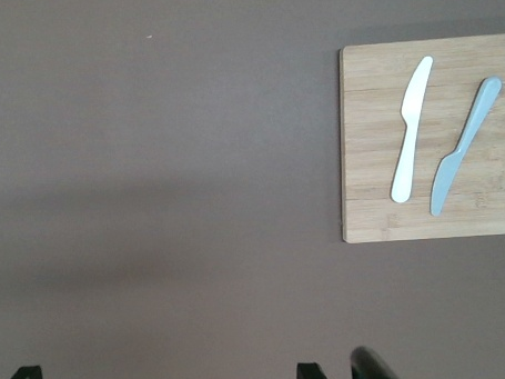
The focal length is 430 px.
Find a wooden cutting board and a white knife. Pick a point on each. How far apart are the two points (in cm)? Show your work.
Wooden cutting board: at (500, 192), depth ≈ 52.6 cm
White knife: at (411, 111), depth ≈ 50.9 cm
Offset across the image ≈ 15.3 cm
Depth offset = 52.6 - 50.9 = 1.7 cm
Distance = sqrt(offset across the image^2 + depth offset^2) = sqrt(15.3^2 + 1.7^2) = 15.4 cm
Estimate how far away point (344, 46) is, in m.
0.51
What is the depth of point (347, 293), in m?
0.56
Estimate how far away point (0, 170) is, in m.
0.55
